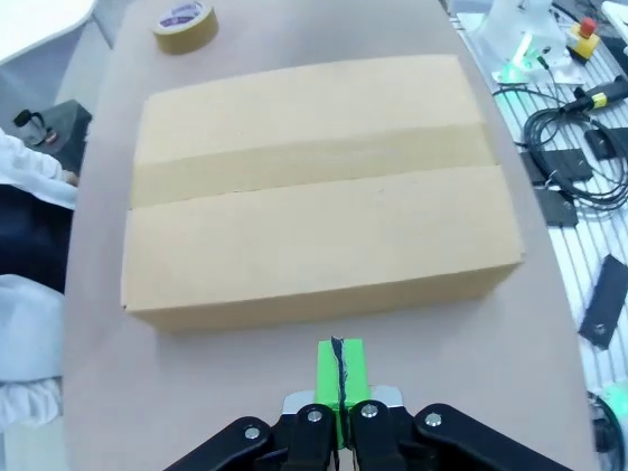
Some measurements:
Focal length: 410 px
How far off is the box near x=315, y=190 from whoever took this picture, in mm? Approximately 354 mm.
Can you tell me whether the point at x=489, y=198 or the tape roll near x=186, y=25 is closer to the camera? The point at x=489, y=198.
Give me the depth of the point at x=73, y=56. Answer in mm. Approximately 2103 mm.
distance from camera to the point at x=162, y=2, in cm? Approximately 68.8 cm.
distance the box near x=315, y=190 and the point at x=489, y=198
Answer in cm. Approximately 15.6 cm.
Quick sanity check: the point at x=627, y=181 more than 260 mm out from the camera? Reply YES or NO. YES.
